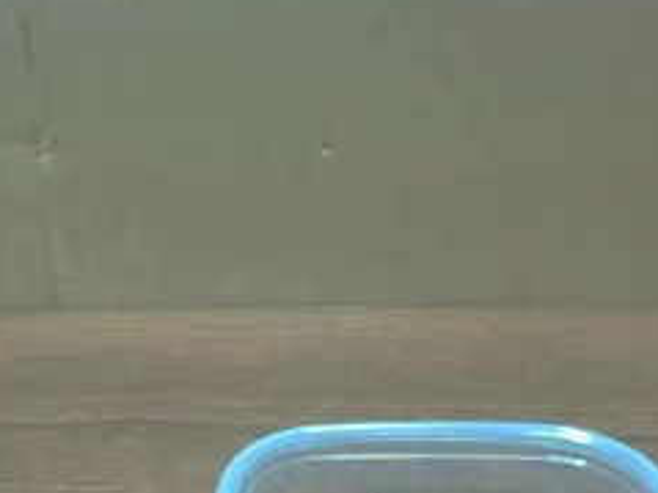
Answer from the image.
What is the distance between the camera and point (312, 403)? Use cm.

51.0 cm

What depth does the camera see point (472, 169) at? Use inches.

24.2 in

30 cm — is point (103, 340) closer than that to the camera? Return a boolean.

False

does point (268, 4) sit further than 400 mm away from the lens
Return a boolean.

True

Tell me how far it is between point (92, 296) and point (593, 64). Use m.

0.370 m

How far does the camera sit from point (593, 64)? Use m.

0.593 m

